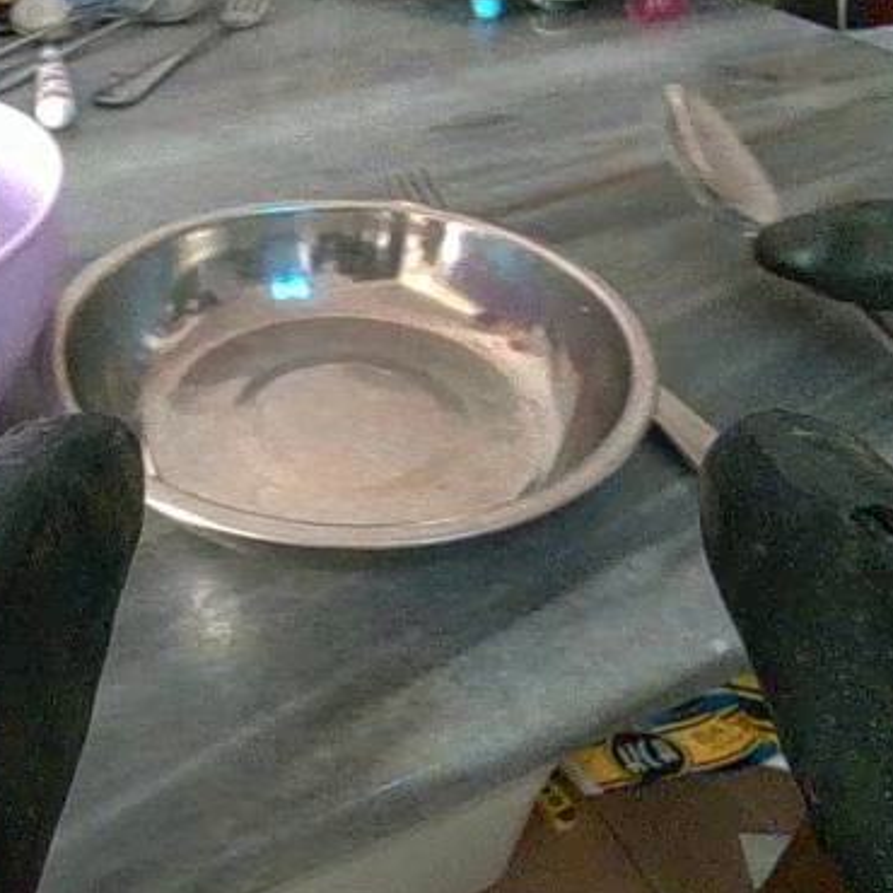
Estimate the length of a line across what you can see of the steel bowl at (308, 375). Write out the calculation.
Actual size ≈ 13.6 cm
Opposite edges: (51, 375), (655, 375)
Size in pixels = 655 − 51 = 604 px
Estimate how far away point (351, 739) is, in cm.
17.8
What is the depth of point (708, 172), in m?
0.356
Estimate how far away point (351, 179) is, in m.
0.372
